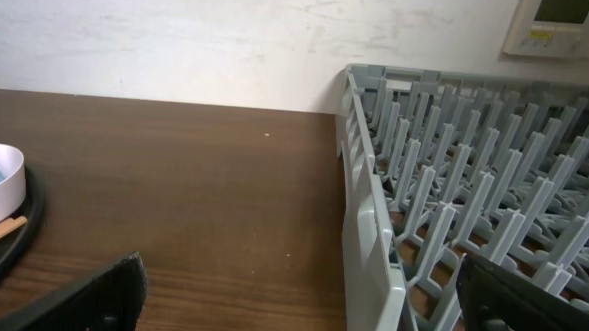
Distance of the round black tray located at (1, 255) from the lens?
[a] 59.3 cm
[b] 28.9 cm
[b]
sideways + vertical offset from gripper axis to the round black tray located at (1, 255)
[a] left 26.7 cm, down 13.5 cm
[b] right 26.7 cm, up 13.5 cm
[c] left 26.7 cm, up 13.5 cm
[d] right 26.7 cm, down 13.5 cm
[a]
